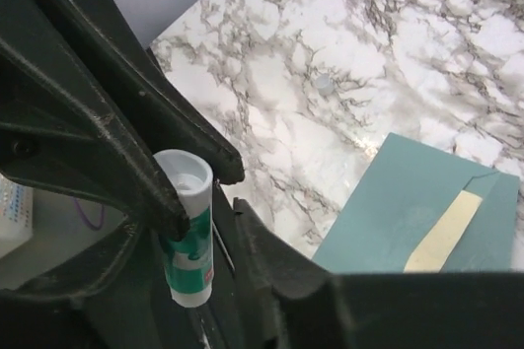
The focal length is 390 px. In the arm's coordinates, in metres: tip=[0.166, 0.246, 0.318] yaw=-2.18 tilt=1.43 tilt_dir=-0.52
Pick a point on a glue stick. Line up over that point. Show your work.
Glue stick: at (187, 258)
Going straight down, the gripper lands at: (195, 208)
Offset right in the picture ≈ 0.003 m
Offset up in the picture ≈ -0.021 m
Picture right, in the arm's axes = (cos(yaw), sin(yaw)) = (cos(-2.18), sin(-2.18)) = (-0.572, -0.820)
Picture up, in the arm's axes = (-sin(yaw), cos(yaw)) = (0.820, -0.572)
Move = offset right × picture right + offset up × picture up = 0.003 × (-0.572, -0.820) + (-0.021) × (0.820, -0.572) = (-0.019, 0.010) m
New position = tip + move = (0.166, 0.246) + (-0.019, 0.010) = (0.147, 0.256) m
Length of the move = √((-0.019)² + 0.010²) = 0.021 m
Lined up already (within 0.02 m)? 0.021 ≥ 0.02, so no
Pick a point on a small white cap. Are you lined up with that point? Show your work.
Small white cap: at (323, 83)
Going straight down, the gripper lands at: (195, 208)
Offset right in the picture ≈ 0.005 m
Offset up in the picture ≈ 0.273 m
Picture right, in the arm's axes = (cos(yaw), sin(yaw)) = (cos(-2.18), sin(-2.18)) = (-0.572, -0.820)
Picture up, in the arm's axes = (-sin(yaw), cos(yaw)) = (0.820, -0.572)
Move = offset right × picture right + offset up × picture up = 0.005 × (-0.572, -0.820) + 0.273 × (0.820, -0.572) = (0.221, -0.160) m
New position = tip + move = (0.166, 0.246) + (0.221, -0.160) = (0.387, 0.086) m
Length of the move = √(0.221² + (-0.160)²) = 0.273 m
Lined up (within 0.02 m)? 0.273 ≥ 0.02, so no
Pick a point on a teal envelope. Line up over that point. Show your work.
Teal envelope: at (412, 179)
Going straight down, the gripper lands at: (195, 208)
Offset right in the picture ≈ 0.071 m
Offset up in the picture ≈ 0.123 m
Picture right, in the arm's axes = (cos(yaw), sin(yaw)) = (cos(-2.18), sin(-2.18)) = (-0.572, -0.820)
Picture up, in the arm's axes = (-sin(yaw), cos(yaw)) = (0.820, -0.572)
Move = offset right × picture right + offset up × picture up = 0.071 × (-0.572, -0.820) + 0.123 × (0.820, -0.572) = (0.060, -0.129) m
New position = tip + move = (0.166, 0.246) + (0.060, -0.129) = (0.226, 0.117) m
Length of the move = √(0.060² + (-0.129)²) = 0.142 m
Lined up already (within 0.02 m)? 0.142 ≥ 0.02, so no
